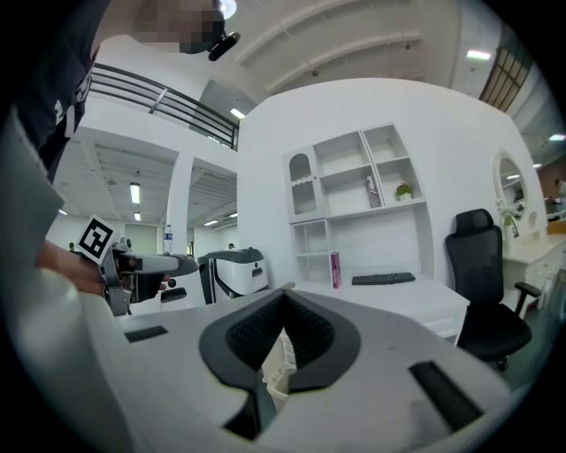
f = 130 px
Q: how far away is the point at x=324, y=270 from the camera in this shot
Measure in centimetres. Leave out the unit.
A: 121.6
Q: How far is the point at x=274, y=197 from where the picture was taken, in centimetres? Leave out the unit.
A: 167.5
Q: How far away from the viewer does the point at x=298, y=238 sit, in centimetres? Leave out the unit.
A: 117.0
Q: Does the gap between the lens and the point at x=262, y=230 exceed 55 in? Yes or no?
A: Yes
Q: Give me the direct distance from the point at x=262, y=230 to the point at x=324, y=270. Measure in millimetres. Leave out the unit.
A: 941
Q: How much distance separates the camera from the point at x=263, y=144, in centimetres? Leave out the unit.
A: 190.4
